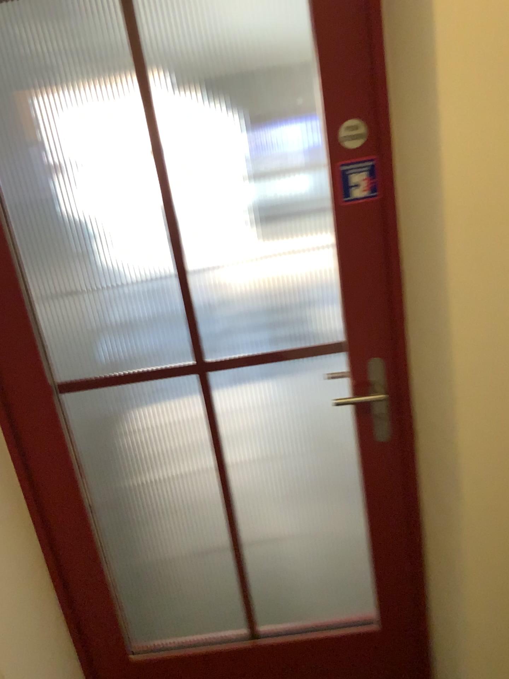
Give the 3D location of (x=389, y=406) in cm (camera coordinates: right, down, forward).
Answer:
(34, 17, 141)

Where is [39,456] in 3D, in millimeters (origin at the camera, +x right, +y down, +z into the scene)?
(-560, 308, 1452)

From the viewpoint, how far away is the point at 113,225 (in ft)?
4.38

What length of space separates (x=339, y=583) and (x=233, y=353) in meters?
1.21

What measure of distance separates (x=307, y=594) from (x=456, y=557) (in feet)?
3.63

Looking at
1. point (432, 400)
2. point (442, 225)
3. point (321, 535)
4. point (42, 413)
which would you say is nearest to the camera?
point (442, 225)

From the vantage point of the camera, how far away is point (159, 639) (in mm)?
1978

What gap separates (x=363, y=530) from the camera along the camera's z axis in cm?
242

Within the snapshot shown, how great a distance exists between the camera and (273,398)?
3.13m

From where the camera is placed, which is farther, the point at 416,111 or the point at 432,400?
the point at 432,400

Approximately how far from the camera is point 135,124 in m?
1.26

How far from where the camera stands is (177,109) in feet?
4.13

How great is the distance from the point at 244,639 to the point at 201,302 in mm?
1033

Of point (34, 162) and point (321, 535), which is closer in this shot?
point (34, 162)

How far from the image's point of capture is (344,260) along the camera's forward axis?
1.31m

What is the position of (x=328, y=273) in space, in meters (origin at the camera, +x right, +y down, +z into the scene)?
(0.18, -0.16, 1.37)

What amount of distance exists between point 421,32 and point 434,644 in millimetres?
1475

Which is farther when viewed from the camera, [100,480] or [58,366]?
[100,480]

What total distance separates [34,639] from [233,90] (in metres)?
1.41

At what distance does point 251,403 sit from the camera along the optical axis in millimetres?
3152

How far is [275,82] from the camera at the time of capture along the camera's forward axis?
4.06 ft

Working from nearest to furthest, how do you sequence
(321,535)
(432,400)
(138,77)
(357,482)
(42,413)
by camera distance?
1. (432,400)
2. (138,77)
3. (42,413)
4. (321,535)
5. (357,482)

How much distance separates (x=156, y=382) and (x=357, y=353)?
1.98ft
